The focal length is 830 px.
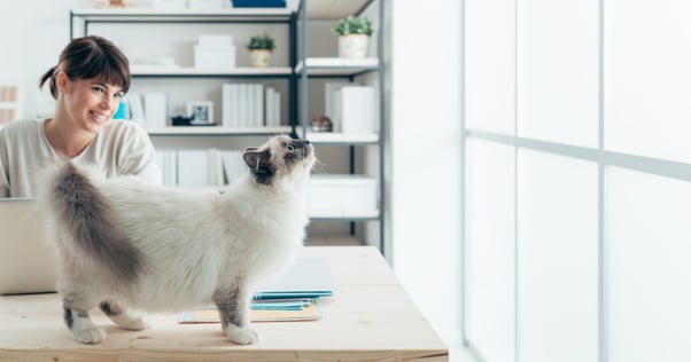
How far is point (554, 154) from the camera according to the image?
98.2 inches

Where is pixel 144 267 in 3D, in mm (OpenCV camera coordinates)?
(-268, 115, 1105)

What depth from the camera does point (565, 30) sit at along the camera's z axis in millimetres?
2426

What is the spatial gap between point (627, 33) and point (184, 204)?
1.29 metres

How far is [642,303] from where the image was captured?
6.33 ft

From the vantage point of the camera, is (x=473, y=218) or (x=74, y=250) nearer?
(x=74, y=250)

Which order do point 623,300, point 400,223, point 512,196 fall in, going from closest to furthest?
point 623,300, point 512,196, point 400,223

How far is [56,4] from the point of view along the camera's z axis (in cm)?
444

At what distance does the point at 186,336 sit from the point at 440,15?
8.14ft

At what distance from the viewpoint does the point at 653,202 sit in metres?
1.87

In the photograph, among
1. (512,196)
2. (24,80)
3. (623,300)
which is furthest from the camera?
(24,80)

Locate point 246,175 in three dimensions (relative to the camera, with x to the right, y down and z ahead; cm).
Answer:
(-14, -1, 117)

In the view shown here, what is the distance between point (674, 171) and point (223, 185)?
2924mm

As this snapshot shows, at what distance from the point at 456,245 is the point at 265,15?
165 cm

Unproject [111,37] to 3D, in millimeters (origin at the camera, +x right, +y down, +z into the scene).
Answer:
(-1251, -771, 4441)

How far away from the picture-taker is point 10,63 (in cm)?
444

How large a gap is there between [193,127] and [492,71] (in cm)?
170

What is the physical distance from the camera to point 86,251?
1.09 metres

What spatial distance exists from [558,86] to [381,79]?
1.12 meters

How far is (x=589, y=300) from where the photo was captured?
224 cm

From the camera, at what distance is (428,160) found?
3.46m

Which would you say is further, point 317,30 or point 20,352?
point 317,30
